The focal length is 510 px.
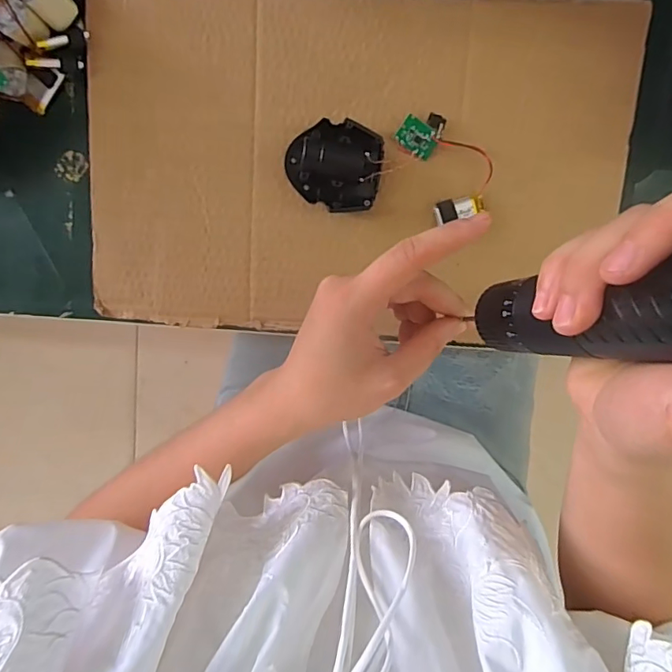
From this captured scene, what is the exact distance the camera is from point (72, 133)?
335 millimetres

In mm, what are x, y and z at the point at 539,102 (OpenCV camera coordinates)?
(128, -147, 318)

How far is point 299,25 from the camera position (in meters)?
0.313

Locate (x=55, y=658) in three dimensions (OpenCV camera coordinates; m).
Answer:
(-0.109, 0.125, 0.196)

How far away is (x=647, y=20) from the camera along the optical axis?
0.308 m

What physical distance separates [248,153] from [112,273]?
0.401 feet

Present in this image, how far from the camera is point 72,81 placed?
0.326 meters

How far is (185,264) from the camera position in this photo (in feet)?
1.123

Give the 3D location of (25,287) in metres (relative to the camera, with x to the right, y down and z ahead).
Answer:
(-0.216, -0.034, 0.352)

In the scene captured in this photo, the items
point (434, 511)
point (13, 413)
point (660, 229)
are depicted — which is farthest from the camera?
point (13, 413)

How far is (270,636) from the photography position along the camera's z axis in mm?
225

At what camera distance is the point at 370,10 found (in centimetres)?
31.0

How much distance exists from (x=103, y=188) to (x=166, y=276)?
69mm

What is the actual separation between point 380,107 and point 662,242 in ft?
0.724

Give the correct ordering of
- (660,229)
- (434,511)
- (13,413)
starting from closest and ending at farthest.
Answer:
(660,229) < (434,511) < (13,413)

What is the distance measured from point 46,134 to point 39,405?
1.077 m

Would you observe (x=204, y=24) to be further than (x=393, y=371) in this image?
Yes

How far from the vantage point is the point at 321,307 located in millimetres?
262

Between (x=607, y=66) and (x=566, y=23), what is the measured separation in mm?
37

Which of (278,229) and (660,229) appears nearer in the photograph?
(660,229)

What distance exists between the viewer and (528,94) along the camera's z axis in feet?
1.043

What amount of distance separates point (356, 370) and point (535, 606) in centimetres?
13.9

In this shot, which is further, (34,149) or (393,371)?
(34,149)
